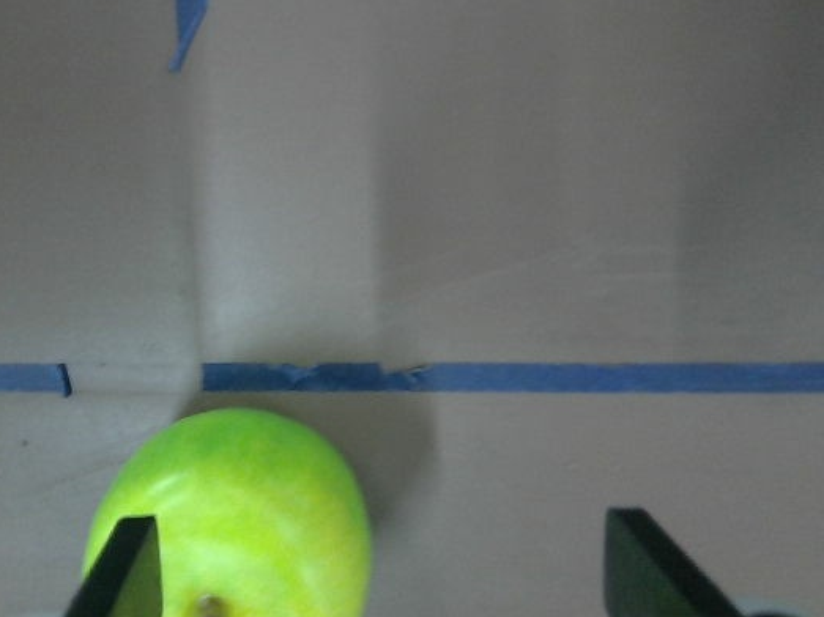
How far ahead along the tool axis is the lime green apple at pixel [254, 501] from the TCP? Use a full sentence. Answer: Only counting the approach direction, the lime green apple at pixel [254, 501] is forward of the fingertip plane by 3.0 cm.
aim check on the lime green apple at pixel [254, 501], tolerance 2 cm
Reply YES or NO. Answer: NO.
